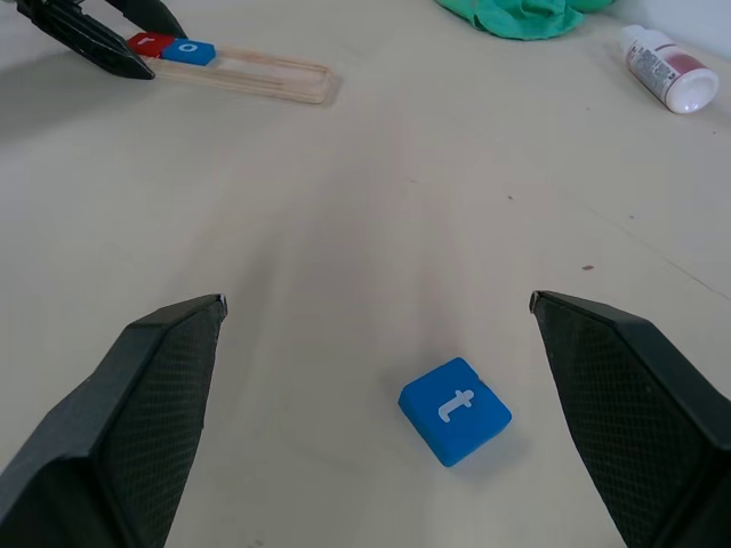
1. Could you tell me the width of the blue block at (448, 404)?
approximately 32 mm
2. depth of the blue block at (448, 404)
approximately 172 mm
